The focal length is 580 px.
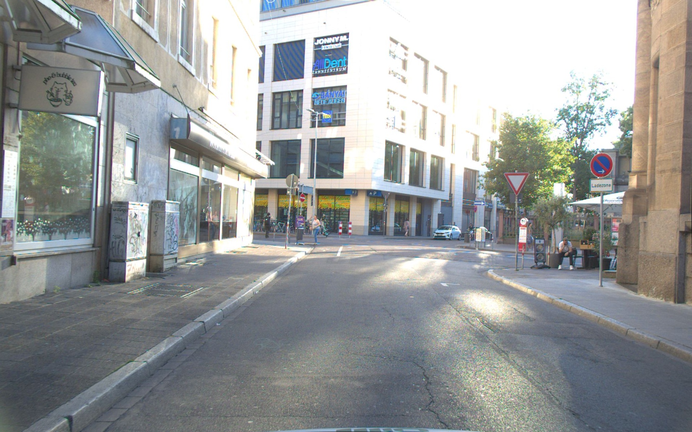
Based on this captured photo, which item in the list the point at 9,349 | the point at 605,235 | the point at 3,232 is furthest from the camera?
the point at 605,235

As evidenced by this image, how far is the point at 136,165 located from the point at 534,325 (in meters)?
8.62

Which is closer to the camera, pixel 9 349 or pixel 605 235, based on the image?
pixel 9 349

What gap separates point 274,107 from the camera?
2181 inches

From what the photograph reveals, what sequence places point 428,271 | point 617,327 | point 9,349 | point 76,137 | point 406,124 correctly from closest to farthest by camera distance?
1. point 9,349
2. point 617,327
3. point 76,137
4. point 428,271
5. point 406,124

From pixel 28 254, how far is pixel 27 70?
98.7 inches

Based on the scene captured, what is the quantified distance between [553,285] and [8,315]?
445 inches

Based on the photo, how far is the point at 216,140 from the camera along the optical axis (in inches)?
670

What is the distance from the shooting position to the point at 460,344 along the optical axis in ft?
23.3

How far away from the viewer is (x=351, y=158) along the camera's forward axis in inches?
1971

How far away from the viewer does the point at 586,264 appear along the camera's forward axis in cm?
2216

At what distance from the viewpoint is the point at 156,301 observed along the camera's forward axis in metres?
9.09

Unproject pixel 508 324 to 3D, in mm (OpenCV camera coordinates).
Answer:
(2327, 1578, 8614)

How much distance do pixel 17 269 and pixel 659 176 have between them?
39.7ft

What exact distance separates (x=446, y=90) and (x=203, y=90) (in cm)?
4836

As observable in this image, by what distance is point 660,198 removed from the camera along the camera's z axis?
483 inches

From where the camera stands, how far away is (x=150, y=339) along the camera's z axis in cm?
651

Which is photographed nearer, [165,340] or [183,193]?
[165,340]

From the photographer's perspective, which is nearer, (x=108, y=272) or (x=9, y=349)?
(x=9, y=349)

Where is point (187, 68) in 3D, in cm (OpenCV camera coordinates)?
(-449, -376, 1593)

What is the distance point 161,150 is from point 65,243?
4721 millimetres

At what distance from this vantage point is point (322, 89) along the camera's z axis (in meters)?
52.4

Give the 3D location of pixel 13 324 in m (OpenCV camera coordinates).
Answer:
(-3.91, 1.23, 6.71)
